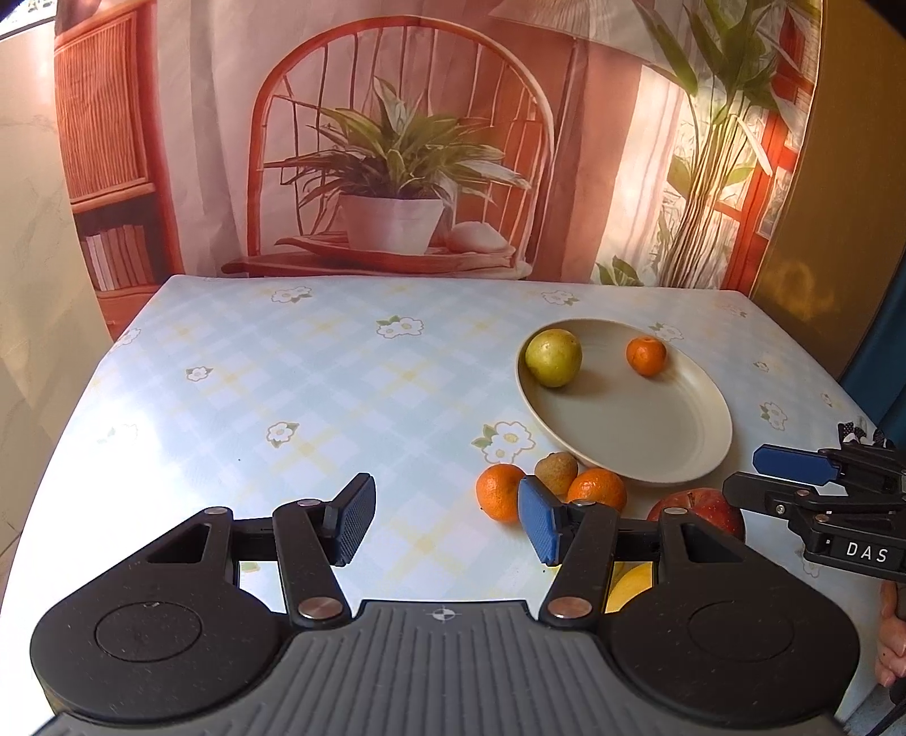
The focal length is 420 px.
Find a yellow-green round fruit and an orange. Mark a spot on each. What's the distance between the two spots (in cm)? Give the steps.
Yellow-green round fruit: pixel (555, 351), depth ≈ 32.3 cm
Orange: pixel (498, 484), depth ≈ 23.8 cm
Gap in the image plane ≈ 10.0 cm
Depth gap = 32.3 − 23.8 = 8.5 cm
Straight-line distance = √(gap in the image plane² + depth gap²) = √(10.0² + 8.5²) = 13.1 cm
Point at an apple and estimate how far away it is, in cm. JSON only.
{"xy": [706, 501], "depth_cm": 20.0}
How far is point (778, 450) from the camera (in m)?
0.195
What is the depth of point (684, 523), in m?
0.084
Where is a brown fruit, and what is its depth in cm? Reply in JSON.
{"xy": [558, 469], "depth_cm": 26.1}
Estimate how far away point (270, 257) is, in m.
0.565
